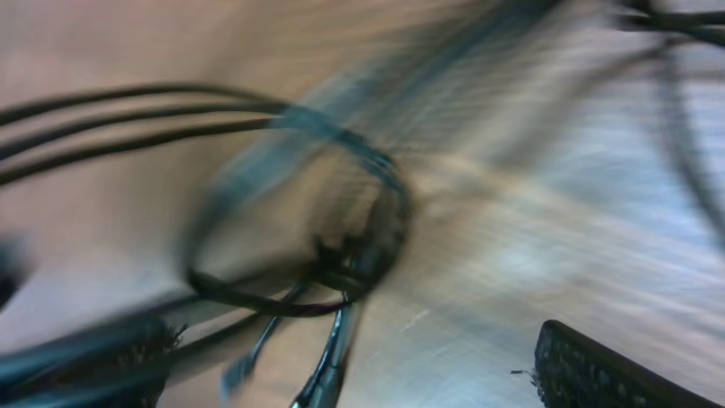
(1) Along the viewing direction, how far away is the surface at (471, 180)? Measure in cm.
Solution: About 18.5 centimeters from the camera.
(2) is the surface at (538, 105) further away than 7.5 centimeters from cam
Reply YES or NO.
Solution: YES
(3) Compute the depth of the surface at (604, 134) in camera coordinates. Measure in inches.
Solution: It's about 6.2 inches away.
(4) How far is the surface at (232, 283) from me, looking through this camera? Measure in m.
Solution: I'd estimate 0.267 meters.
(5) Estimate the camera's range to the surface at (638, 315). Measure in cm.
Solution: It's roughly 14.7 centimeters from the lens.
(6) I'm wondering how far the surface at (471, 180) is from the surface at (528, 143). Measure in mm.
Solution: Straight line: 31 millimeters.
